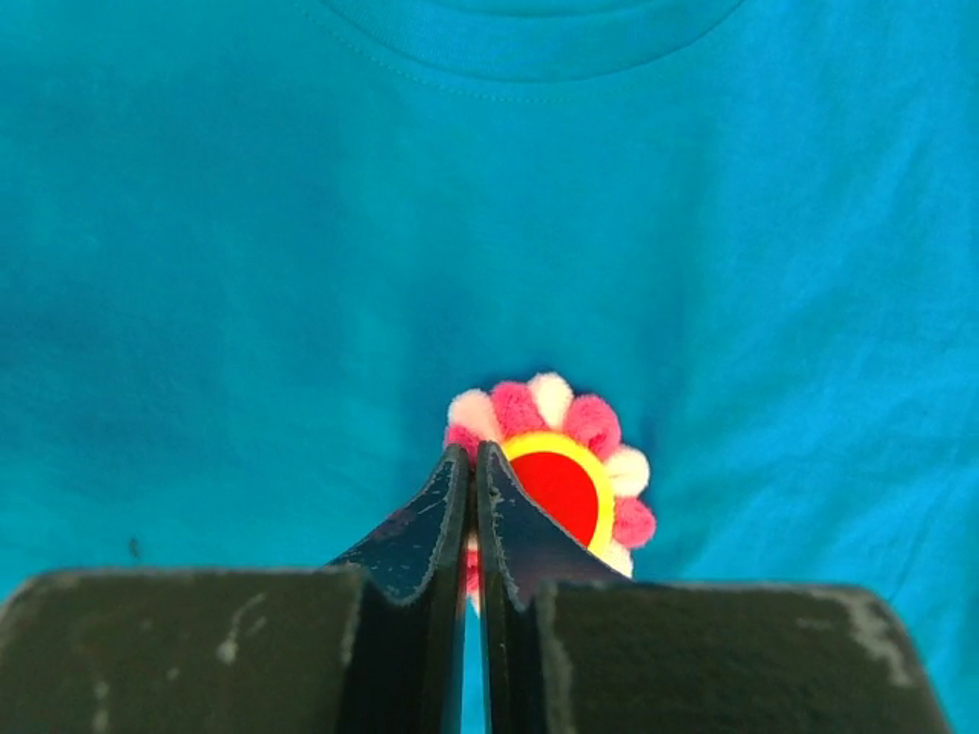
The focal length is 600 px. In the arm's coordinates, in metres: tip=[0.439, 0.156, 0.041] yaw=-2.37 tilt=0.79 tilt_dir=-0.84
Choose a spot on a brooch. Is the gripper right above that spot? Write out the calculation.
Brooch: at (568, 474)
Going straight down, the gripper lands at: (472, 439)
Gap right in the image ≈ 0.026 m
Gap up in the image ≈ -0.008 m
Image right, in the arm's axes = (cos(yaw), sin(yaw)) = (cos(-2.37), sin(-2.37)) = (-0.717, -0.697)
Image up, in the arm's axes = (-sin(yaw), cos(yaw)) = (0.697, -0.717)
Move = gap right × image right + gap up × image up = 0.026 × (-0.717, -0.697) + (-0.008) × (0.697, -0.717) = (-0.024, -0.012) m
Target = tip + move = (0.439, 0.156) + (-0.024, -0.012) = (0.415, 0.144) m
Distance to move = √((-0.024)² + (-0.012)²) = 0.027 m
Lined up (within 0.02 m)? 0.027 ≥ 0.02, so no
